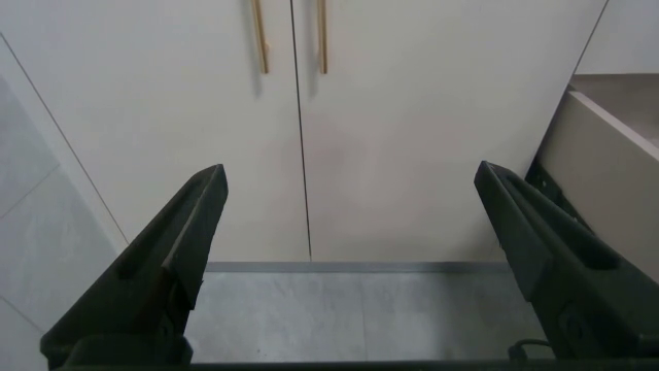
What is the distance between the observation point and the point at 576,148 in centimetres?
50.6

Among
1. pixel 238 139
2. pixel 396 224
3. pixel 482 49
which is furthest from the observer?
pixel 396 224

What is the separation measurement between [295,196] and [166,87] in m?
0.28

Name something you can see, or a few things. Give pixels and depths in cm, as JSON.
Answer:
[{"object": "closed cabinet doors", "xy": [412, 155], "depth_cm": 57.0}]

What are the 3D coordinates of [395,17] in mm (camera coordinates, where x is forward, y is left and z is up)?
(432, -91, 222)

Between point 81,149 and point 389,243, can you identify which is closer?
point 81,149

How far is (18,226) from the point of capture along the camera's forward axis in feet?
1.68

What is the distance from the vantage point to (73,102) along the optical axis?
1.654 feet

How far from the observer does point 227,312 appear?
0.77m

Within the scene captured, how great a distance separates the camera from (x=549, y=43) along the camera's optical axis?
456mm

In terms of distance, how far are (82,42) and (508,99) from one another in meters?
0.61

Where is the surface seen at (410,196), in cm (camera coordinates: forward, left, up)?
(63.0, -15.9, -1.3)

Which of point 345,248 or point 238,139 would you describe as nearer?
point 238,139

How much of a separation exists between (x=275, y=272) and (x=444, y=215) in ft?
1.44

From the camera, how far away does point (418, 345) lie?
27.99 inches

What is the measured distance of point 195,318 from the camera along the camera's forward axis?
2.507ft

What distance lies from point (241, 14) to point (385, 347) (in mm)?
668

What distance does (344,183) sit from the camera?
0.61m
